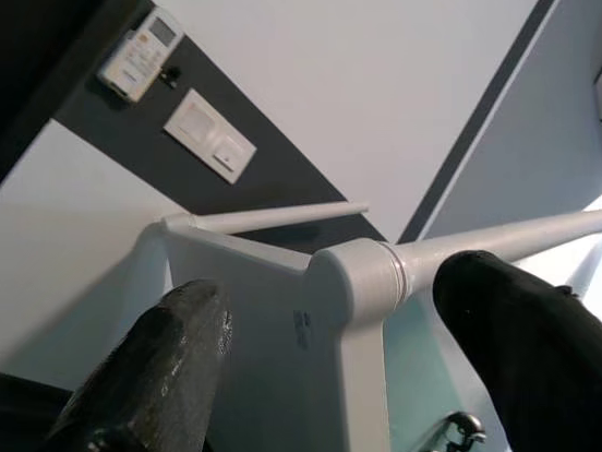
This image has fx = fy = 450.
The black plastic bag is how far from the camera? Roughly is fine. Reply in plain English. I can't spot any black plastic bag.
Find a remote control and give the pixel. (140, 51)
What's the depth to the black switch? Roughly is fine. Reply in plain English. I can't answer that: there isn't a black switch in the photo.
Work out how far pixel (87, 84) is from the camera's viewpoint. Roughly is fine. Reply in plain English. In this image, the depth of pixel (87, 84) is roughly 57 cm.
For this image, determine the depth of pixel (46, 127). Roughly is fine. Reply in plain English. The distance between the lens and pixel (46, 127) is 56 cm.
